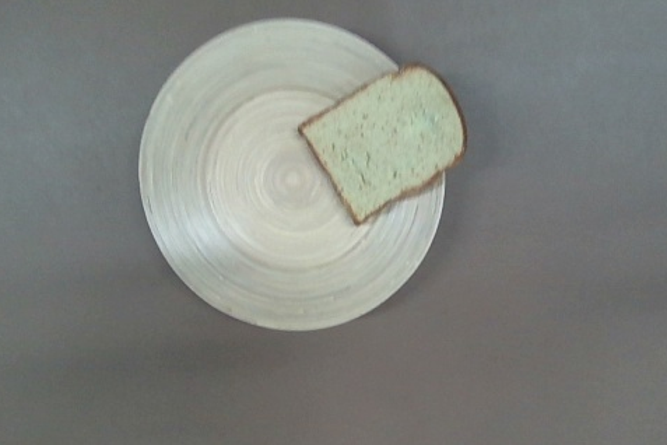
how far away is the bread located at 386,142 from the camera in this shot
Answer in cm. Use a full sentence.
The camera sees the bread located at 386,142 at a depth of 50.9 cm.
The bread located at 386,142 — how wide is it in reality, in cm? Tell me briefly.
In reality, the bread located at 386,142 is 14.0 cm wide.
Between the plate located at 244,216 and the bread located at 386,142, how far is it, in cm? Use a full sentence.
The segment joining the bread located at 386,142 and the plate located at 244,216 has a length of 16.9 cm.
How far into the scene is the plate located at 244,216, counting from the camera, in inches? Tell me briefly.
The depth of the plate located at 244,216 is 22.4 in.
